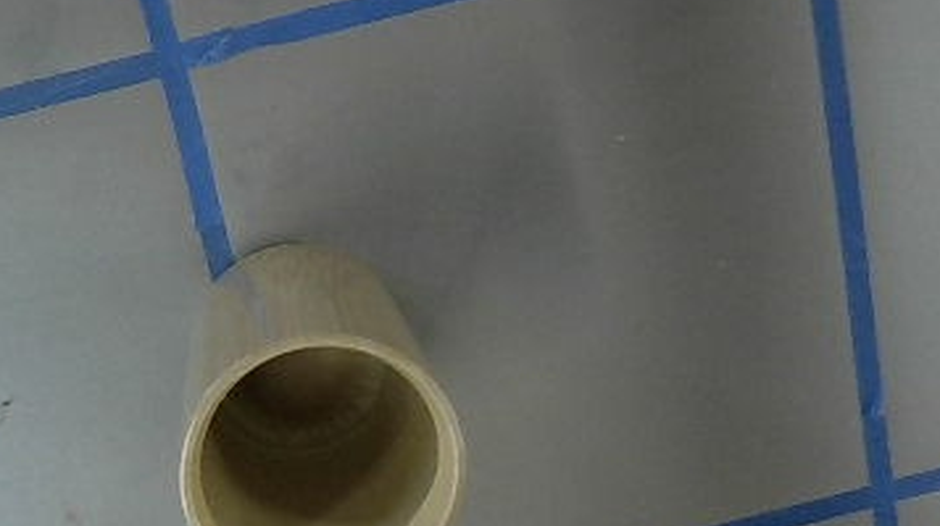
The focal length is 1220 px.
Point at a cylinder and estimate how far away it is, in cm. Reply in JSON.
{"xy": [322, 458], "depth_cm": 45.6}
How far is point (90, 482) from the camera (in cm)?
48.0
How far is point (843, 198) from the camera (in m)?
0.47
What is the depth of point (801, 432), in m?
0.49
